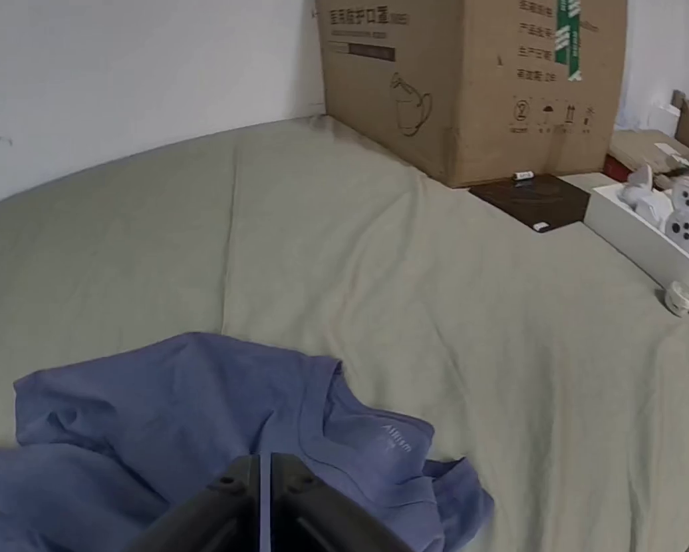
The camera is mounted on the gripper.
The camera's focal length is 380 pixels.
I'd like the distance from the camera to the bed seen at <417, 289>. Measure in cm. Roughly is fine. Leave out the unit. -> 43
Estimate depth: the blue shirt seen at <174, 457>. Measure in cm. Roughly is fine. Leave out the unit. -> 24
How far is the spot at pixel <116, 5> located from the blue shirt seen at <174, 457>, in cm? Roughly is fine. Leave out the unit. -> 102
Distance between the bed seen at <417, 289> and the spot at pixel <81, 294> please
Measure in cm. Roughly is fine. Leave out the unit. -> 42
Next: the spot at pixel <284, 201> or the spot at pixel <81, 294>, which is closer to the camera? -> spot at pixel <81, 294>
